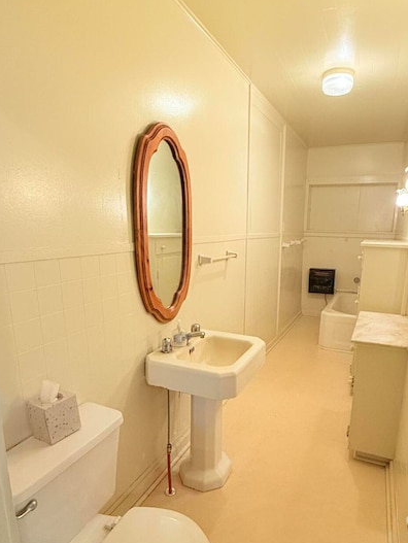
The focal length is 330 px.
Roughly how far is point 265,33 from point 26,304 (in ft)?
6.71

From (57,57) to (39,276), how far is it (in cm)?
74

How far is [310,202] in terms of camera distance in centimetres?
500

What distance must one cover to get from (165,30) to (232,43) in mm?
672

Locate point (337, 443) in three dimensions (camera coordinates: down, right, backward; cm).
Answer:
(118, 92, -207)

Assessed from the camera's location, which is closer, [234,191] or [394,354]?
[394,354]

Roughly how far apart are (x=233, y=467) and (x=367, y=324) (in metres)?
1.31

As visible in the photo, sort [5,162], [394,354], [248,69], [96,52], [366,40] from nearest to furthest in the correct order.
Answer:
[5,162] → [96,52] → [394,354] → [366,40] → [248,69]

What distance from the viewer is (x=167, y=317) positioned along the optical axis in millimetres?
1791

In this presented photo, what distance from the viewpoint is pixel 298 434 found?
7.18 feet

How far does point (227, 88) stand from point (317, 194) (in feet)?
9.65

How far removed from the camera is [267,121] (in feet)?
10.6

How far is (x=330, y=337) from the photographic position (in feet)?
12.3

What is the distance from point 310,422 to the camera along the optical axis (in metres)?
2.31

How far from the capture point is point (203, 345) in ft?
6.43

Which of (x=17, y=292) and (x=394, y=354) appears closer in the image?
(x=17, y=292)

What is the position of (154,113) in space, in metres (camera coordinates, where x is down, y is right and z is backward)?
(-0.73, -0.23, -1.70)

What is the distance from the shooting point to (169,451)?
1.64 m

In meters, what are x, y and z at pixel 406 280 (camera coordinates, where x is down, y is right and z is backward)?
(0.09, 1.61, -2.50)

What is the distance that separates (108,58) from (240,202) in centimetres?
150

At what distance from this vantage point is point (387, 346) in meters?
1.77

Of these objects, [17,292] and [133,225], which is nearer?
[17,292]

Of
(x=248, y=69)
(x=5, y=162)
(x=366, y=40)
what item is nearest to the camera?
(x=5, y=162)
